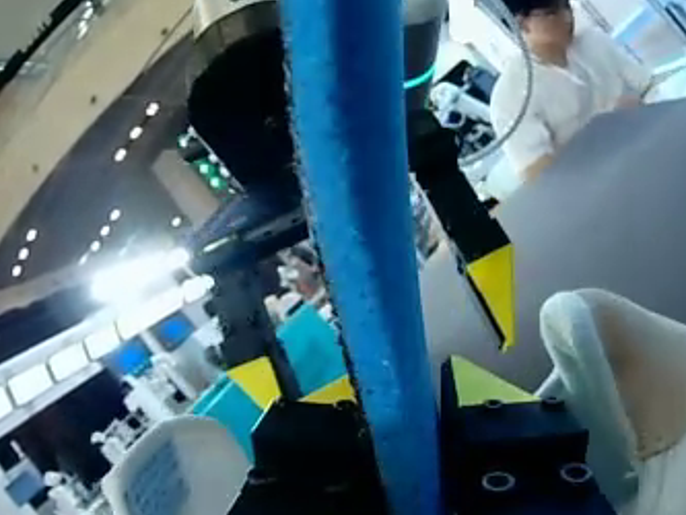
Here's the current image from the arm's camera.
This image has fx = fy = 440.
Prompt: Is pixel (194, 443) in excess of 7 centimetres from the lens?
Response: Yep

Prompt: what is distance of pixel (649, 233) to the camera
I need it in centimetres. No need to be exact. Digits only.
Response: 29

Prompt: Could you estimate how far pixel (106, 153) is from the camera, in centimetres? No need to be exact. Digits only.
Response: 568

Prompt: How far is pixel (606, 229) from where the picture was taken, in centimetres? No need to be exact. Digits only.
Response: 37

